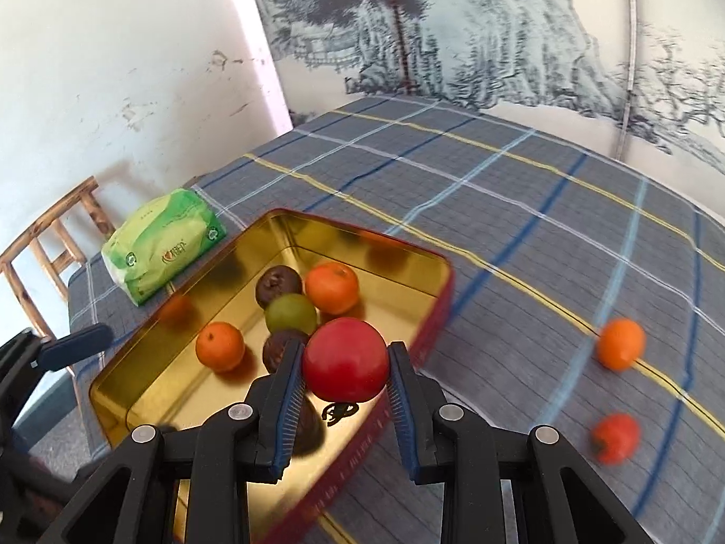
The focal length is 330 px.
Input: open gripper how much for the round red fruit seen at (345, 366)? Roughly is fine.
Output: 30 mm
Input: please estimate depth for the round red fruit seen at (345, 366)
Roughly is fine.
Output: 104 mm
